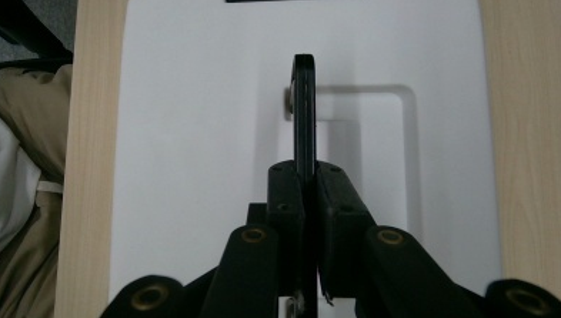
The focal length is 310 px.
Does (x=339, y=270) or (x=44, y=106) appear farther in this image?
(x=44, y=106)

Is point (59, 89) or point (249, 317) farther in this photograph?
point (59, 89)

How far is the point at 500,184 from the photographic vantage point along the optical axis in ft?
0.904

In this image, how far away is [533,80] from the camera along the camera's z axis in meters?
0.284

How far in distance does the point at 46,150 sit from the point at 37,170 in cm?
2.7

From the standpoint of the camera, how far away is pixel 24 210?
14.11 inches

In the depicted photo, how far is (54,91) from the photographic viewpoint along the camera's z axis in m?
0.373

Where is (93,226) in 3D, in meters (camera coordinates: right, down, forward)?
(-0.177, 0.064, 0.286)

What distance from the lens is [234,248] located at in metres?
0.067

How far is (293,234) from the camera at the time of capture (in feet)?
0.248

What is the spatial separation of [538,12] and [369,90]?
0.902 ft

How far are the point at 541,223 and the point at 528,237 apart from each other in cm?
1.7

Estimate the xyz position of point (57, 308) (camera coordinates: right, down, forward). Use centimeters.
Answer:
(-20.8, 14.0, 27.8)

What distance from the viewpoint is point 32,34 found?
486 millimetres

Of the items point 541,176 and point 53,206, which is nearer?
point 541,176

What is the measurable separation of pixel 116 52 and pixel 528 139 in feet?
1.296

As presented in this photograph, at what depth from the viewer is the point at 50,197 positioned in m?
0.370
